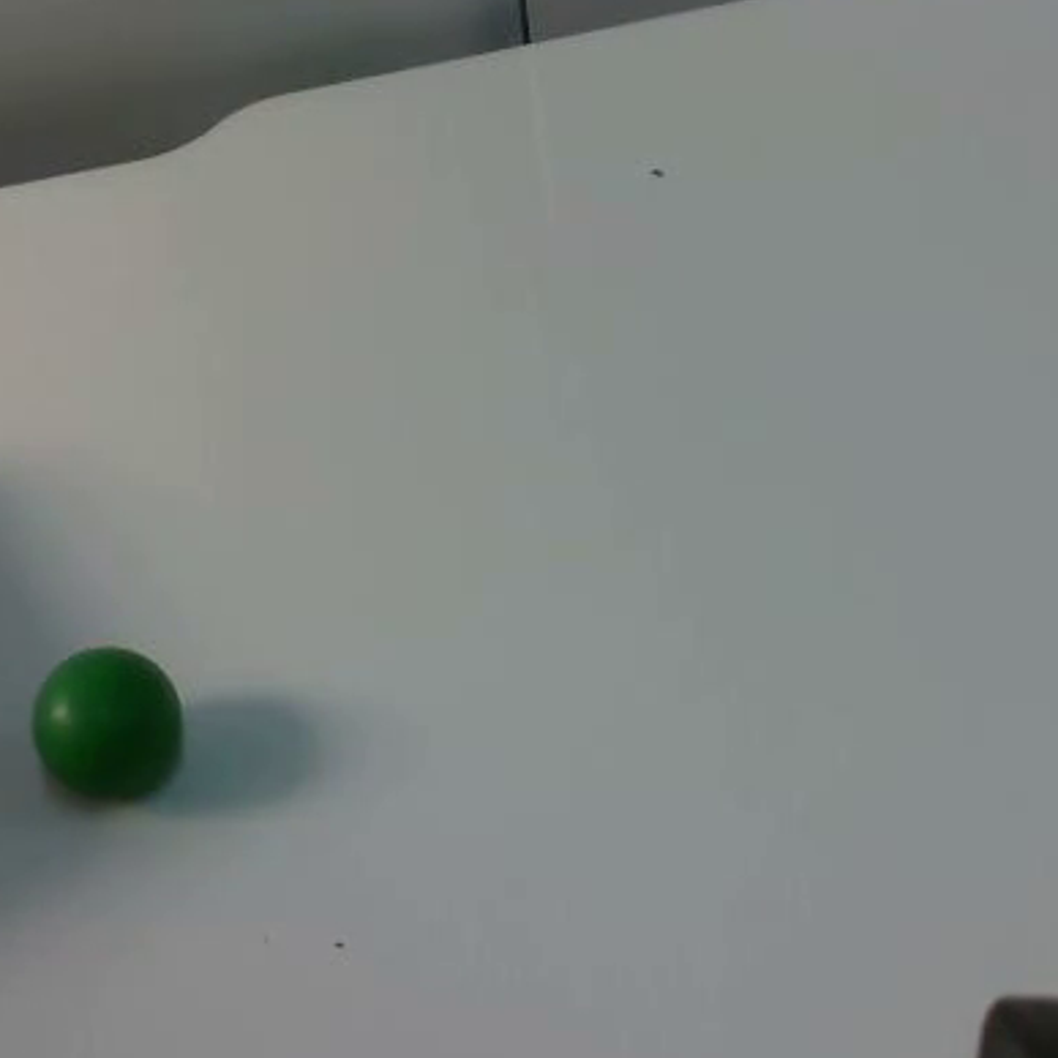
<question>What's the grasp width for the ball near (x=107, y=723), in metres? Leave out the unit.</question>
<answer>0.043</answer>
